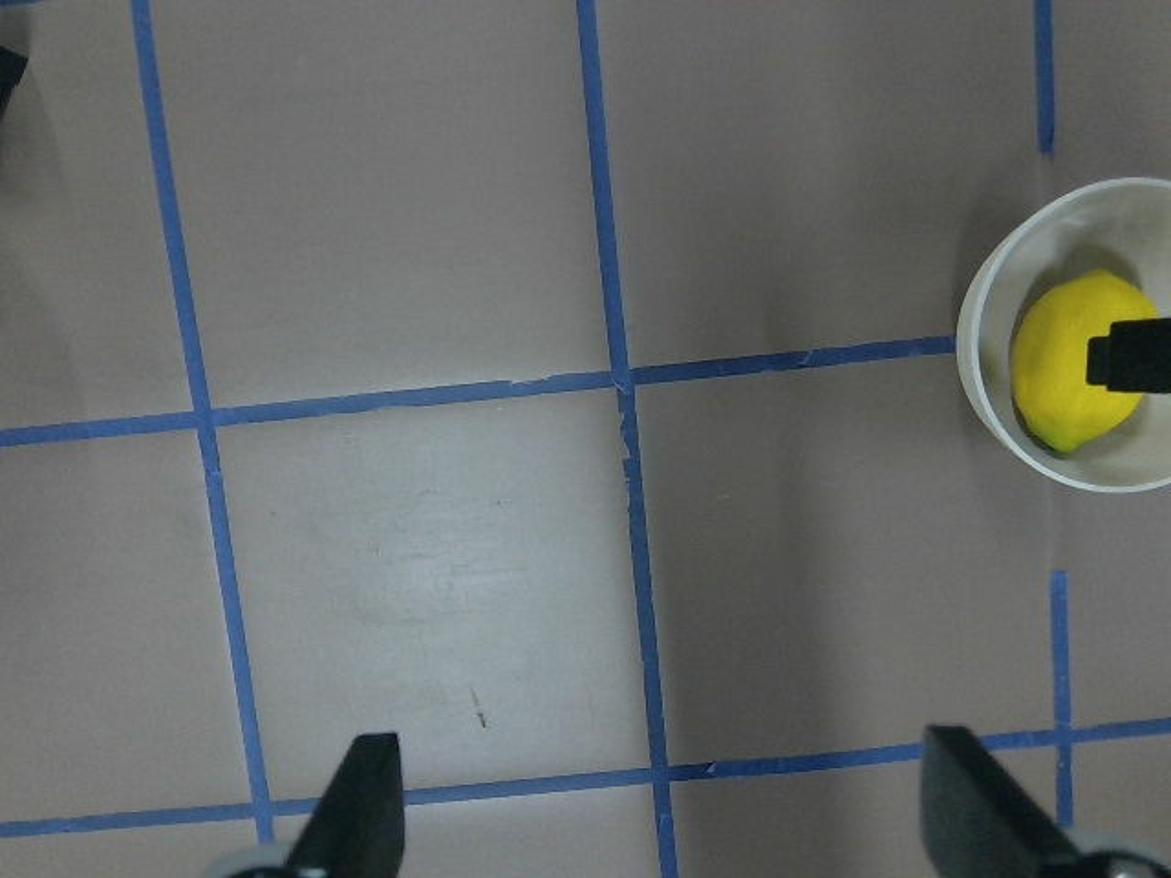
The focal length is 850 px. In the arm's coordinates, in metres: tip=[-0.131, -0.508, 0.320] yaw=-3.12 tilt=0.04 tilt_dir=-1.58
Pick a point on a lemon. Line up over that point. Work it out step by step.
Lemon: pixel (1067, 412)
Where the gripper would land: (616, 498)
Gap right in the image ≈ 0.227 m
Gap up in the image ≈ 0.046 m
Image right, in the arm's axes = (cos(yaw), sin(yaw)) = (cos(-3.12), sin(-3.12)) = (-1.000, -0.022)
Image up, in the arm's axes = (-sin(yaw), cos(yaw)) = (0.022, -1.000)
Move = gap right · image right + gap up · image up = 0.227 · (-1.000, -0.022) + 0.046 · (0.022, -1.000) = (-0.226, -0.051) m
New position = tip + move = (-0.131, -0.508) + (-0.226, -0.051) = (-0.357, -0.559) m
Distance to move = √((-0.226)² + (-0.051)²) = 0.232 m
Lined up to begin with (within 0.02 m)? 0.232 ≥ 0.02, so no
